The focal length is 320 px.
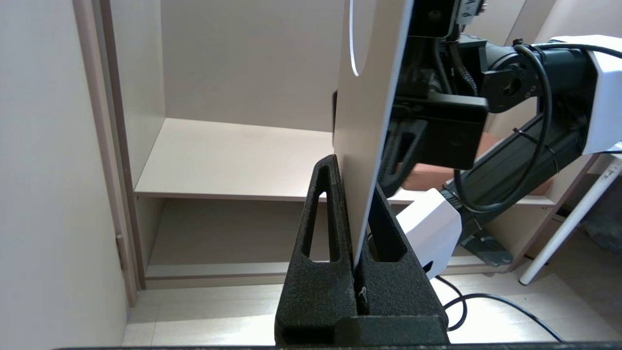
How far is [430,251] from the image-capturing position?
38.5 cm

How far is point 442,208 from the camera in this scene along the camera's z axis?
37.5cm

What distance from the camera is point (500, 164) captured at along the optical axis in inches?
13.59
